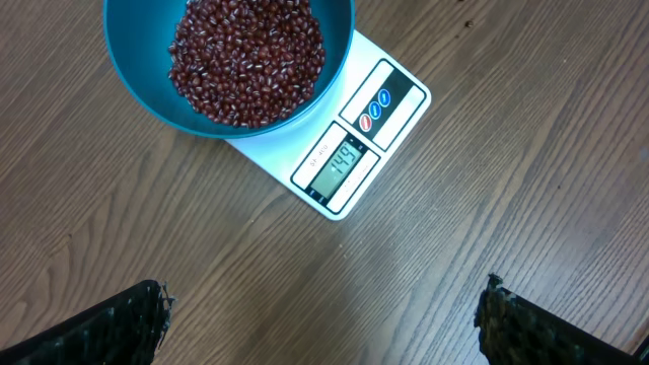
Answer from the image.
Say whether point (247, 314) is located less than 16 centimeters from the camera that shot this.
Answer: no
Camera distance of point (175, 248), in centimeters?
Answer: around 31.3 centimeters
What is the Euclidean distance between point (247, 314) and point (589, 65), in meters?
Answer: around 0.414 meters
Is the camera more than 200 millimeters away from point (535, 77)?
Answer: yes
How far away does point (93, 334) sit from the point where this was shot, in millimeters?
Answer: around 68 millimeters
